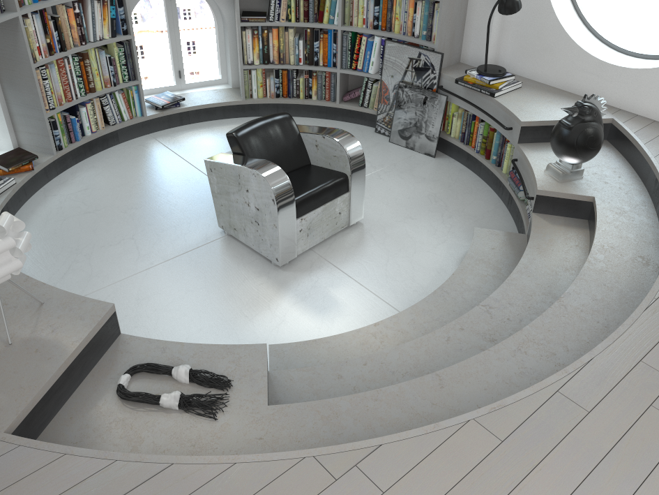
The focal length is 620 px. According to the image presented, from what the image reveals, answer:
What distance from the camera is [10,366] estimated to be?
2.39 m

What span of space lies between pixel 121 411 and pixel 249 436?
1.70 feet

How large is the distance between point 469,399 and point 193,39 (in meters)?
31.5

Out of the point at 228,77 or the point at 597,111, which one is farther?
the point at 228,77

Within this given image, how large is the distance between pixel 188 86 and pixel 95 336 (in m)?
4.02

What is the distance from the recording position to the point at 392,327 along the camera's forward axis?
335cm

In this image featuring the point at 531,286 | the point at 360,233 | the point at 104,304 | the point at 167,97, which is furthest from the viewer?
the point at 167,97

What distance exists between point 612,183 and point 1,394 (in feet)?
11.8

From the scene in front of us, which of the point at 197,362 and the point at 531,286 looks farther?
the point at 531,286

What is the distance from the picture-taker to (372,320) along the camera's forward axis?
365cm

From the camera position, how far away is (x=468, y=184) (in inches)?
196

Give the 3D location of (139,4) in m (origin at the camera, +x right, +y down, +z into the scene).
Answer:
(-9.01, -11.49, 28.97)

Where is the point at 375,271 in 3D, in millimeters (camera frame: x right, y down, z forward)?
(300, 154, 4029)

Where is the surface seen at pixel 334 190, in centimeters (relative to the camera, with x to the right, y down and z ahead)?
(3, -38, 412)

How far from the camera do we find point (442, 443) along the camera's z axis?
2131 millimetres

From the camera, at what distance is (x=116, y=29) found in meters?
5.13

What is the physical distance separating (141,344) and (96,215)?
2.09 m

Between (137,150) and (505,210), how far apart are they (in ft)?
10.3

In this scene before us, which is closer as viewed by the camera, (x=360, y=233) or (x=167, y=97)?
(x=360, y=233)

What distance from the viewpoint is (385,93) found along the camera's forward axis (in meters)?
5.50

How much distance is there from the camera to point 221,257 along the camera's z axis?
163 inches

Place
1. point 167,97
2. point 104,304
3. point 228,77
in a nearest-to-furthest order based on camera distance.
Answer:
point 104,304 → point 167,97 → point 228,77

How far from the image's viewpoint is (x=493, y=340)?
9.95ft
